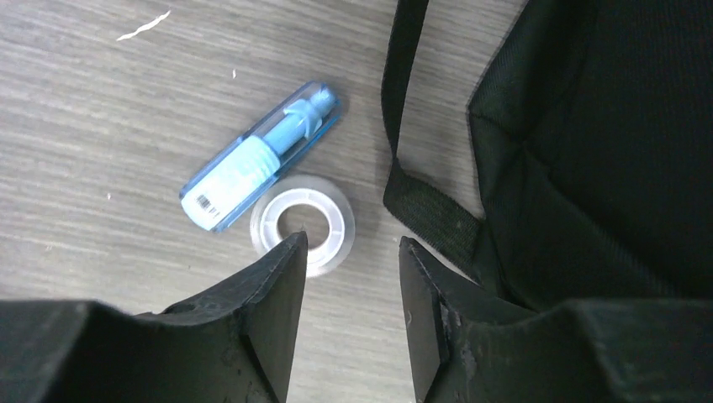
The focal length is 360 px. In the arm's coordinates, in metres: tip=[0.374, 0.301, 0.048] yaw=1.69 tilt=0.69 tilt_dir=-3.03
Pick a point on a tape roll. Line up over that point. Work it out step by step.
Tape roll: at (303, 189)
Going straight down, the gripper lands at: (351, 225)
Error right in the image ≈ -0.023 m
Error up in the image ≈ 0.018 m
Image right, in the arm's axes = (cos(yaw), sin(yaw)) = (cos(1.69), sin(1.69)) = (-0.119, 0.993)
Image up, in the arm's axes = (-sin(yaw), cos(yaw)) = (-0.993, -0.119)
Move = error right × image right + error up × image up = -0.023 × (-0.119, 0.993) + 0.018 × (-0.993, -0.119) = (-0.015, -0.025) m
New position = tip + move = (0.374, 0.301) + (-0.015, -0.025) = (0.359, 0.276) m
Length of the move = √((-0.015)² + (-0.025)²) = 0.029 m
Already lined up (within 0.02 m)? 0.029 ≥ 0.02, so no
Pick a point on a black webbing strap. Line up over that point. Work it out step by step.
Black webbing strap: at (424, 209)
Going straight down, the gripper lands at: (351, 225)
Error right in the image ≈ 0.034 m
Error up in the image ≈ 0.009 m
Image right, in the arm's axes = (cos(yaw), sin(yaw)) = (cos(1.69), sin(1.69)) = (-0.119, 0.993)
Image up, in the arm's axes = (-sin(yaw), cos(yaw)) = (-0.993, -0.119)
Move = error right × image right + error up × image up = 0.034 × (-0.119, 0.993) + 0.009 × (-0.993, -0.119) = (-0.013, 0.033) m
New position = tip + move = (0.374, 0.301) + (-0.013, 0.033) = (0.361, 0.334) m
Length of the move = √((-0.013)² + 0.033²) = 0.035 m
Already lined up (within 0.02 m)? 0.035 ≥ 0.02, so no
